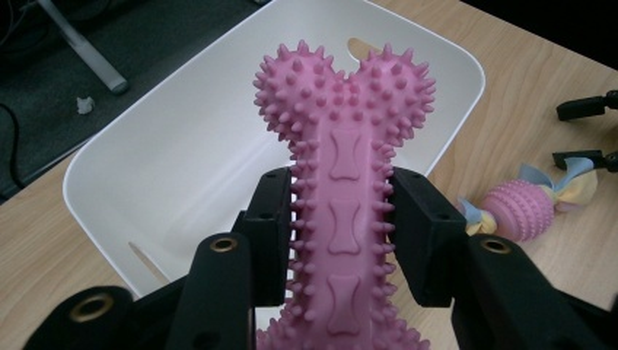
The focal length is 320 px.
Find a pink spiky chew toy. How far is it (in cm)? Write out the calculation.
Location: (521, 203)
Edge pixels: (519, 178), (547, 228)
Span in pixels = √((547 - 519)² + (228 - 178)²) = 57 px
Real span ≈ 4.8 cm
Distance from the camera = focal length · real span / span in pixels = 320 · 4.8 / 57 = 26.9 cm
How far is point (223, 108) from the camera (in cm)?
28.8
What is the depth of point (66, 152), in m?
1.180
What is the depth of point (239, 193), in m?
0.335
